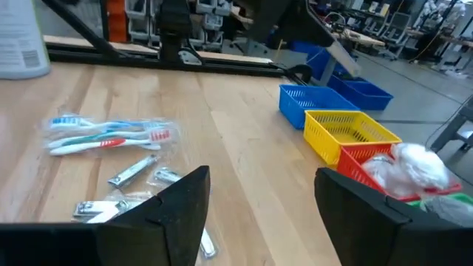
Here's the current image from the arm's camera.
Is the gripper to the left of the silver nail clipper near [123, 178] in the image?
[A] Yes
[B] No
Answer: B
Give the along-axis distance from the fingertip plane to the silver nail clipper near [123, 178].
[A] 0.49m
[B] 0.09m
[C] 0.28m
[D] 0.16m
Answer: D
